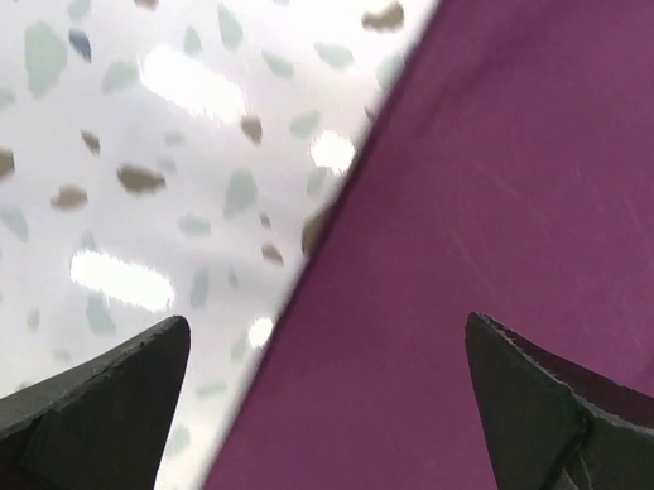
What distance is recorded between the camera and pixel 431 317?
237 mm

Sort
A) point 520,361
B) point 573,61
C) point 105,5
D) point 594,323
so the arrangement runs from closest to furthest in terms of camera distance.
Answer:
point 520,361 < point 105,5 < point 573,61 < point 594,323

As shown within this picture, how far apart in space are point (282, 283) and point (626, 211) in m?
0.177

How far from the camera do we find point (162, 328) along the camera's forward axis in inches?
5.26

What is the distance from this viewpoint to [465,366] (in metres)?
0.245

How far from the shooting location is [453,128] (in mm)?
220

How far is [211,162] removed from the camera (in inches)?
8.42

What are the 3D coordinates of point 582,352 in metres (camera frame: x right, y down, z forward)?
(0.136, 0.057, 0.253)

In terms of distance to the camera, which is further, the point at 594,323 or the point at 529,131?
the point at 594,323

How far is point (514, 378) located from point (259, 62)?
0.164 metres

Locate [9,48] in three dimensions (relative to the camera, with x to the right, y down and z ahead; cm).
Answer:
(-12.3, -7.6, 19.6)

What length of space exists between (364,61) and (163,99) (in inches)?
3.41

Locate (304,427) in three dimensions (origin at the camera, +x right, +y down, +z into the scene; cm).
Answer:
(-1.0, 8.8, 23.9)

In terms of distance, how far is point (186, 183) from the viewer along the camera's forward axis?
21.4 cm

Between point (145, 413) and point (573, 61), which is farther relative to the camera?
point (573, 61)

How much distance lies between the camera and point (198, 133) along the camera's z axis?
21.1cm

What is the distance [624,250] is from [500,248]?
2.76 inches

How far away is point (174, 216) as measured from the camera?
217mm

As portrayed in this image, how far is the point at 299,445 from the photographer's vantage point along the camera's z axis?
0.789 feet

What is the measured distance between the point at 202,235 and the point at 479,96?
13.9 centimetres

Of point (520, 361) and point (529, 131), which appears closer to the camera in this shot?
point (520, 361)

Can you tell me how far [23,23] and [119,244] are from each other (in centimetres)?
9.3

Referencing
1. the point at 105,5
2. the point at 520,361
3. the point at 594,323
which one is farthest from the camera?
the point at 594,323
